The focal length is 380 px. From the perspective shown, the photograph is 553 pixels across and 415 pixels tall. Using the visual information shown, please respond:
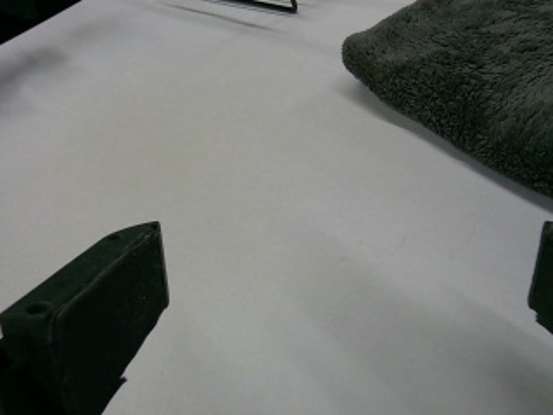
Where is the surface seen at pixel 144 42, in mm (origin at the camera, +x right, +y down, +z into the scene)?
(-128, -162, 379)

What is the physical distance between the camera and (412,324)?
0.401 feet

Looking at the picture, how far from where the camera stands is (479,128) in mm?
147

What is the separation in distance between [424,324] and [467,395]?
2.4 centimetres

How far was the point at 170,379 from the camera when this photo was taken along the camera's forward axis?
0.142 metres

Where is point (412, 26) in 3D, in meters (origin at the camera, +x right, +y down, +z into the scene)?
(0.073, -0.098, 0.196)

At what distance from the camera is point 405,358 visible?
0.116m

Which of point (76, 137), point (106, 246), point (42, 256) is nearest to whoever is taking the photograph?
point (106, 246)

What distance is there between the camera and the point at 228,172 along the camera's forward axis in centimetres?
20.7

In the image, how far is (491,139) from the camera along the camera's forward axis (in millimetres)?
142

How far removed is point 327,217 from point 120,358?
106 mm

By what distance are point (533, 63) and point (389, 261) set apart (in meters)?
0.106

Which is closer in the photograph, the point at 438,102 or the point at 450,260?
the point at 450,260

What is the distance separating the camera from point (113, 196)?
23.0 centimetres

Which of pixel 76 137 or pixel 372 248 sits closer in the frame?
pixel 372 248

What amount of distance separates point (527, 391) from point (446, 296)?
35 millimetres

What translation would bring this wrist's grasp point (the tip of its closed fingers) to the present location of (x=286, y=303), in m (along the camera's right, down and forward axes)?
(-0.016, 0.030, 0.034)

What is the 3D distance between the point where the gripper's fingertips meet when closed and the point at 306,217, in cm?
5.7

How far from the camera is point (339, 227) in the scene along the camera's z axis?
15.8 cm

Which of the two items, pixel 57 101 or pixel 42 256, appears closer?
pixel 42 256

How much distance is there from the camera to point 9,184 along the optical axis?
283 millimetres

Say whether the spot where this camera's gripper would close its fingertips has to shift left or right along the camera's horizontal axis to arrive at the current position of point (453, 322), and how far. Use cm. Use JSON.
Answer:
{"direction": "right", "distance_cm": 3.8}

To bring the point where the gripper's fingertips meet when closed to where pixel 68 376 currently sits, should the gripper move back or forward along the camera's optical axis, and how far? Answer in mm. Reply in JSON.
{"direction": "back", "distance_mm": 50}

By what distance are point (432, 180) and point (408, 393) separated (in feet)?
0.283

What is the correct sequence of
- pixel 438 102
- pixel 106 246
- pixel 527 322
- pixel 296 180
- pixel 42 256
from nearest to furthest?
1. pixel 106 246
2. pixel 527 322
3. pixel 438 102
4. pixel 296 180
5. pixel 42 256

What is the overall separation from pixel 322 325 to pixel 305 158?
0.296 ft

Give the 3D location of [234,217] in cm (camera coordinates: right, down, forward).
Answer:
(-2.0, 0.5, 18.4)
